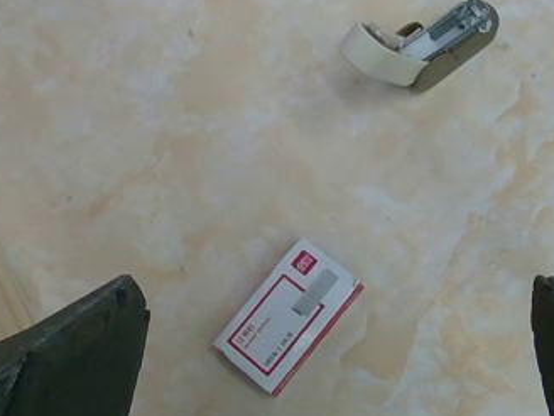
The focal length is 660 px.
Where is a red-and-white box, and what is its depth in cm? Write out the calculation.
Position in the image: (286, 315)
Edges: (242, 372), (333, 261)
Size in pixels = sqrt((333 - 242)**2 + (372 - 261)**2) = 144 px
True size ~ 6.8 cm
Distance = focal length * true size / size in pixels = 660 * 6.8 / 144 = 31.2 cm
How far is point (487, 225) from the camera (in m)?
0.33
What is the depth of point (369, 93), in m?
0.36
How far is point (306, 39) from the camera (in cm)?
37.5
